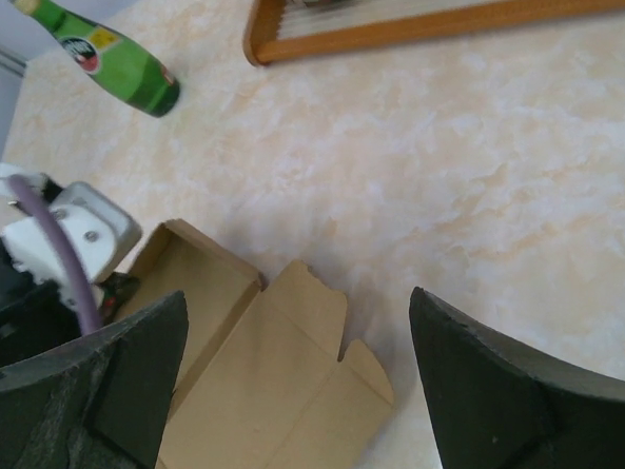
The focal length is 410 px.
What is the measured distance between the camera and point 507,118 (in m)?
0.323

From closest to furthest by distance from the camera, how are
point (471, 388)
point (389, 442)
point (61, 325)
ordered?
point (471, 388)
point (61, 325)
point (389, 442)

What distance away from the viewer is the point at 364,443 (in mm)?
292

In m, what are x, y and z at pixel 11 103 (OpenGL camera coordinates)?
(-0.597, 0.259, -0.809)

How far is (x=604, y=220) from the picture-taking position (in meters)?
0.273

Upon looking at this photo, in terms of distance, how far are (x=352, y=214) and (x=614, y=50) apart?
0.227m

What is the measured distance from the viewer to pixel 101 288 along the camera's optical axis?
24.6 cm

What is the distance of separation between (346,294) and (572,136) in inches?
8.11

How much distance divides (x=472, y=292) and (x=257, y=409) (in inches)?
7.71

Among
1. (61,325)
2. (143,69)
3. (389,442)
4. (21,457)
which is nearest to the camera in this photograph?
(21,457)

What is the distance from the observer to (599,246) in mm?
270

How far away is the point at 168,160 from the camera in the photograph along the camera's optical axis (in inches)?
20.12

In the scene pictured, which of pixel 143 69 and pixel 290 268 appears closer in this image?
pixel 290 268

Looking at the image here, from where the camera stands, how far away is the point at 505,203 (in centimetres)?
30.6

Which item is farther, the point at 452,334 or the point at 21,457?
the point at 452,334

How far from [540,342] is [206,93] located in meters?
0.445

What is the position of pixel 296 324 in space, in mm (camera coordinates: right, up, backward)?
(-13, -74, -342)

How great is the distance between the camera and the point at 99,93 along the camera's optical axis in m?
0.640

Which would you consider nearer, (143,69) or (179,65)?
(143,69)

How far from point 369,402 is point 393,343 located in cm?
4.8

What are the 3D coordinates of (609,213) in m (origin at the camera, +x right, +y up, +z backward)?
(0.197, 0.014, -0.273)

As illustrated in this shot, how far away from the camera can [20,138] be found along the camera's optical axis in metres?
0.733

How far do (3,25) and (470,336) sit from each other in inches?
37.77
